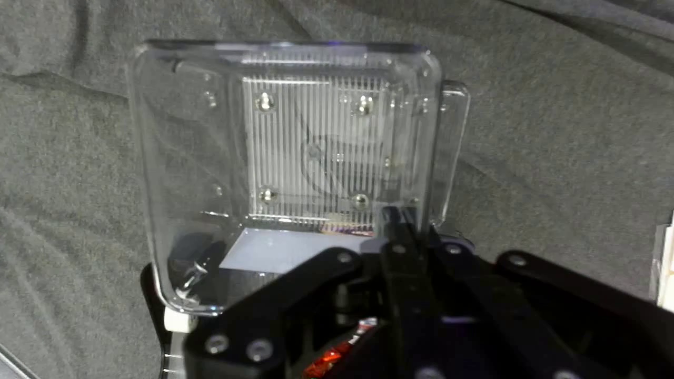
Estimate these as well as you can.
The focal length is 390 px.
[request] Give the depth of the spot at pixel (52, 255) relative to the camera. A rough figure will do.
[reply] It's 381 millimeters away.
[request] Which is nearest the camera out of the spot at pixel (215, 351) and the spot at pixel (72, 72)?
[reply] Pretty sure it's the spot at pixel (215, 351).
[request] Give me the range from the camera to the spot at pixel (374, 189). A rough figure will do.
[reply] Estimated at 194 millimeters.
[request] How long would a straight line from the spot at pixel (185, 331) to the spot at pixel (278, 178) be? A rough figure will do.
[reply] It's about 217 millimeters.
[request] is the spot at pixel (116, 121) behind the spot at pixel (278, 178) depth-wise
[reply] Yes.
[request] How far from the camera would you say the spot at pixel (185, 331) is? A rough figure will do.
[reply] Its depth is about 335 millimeters.
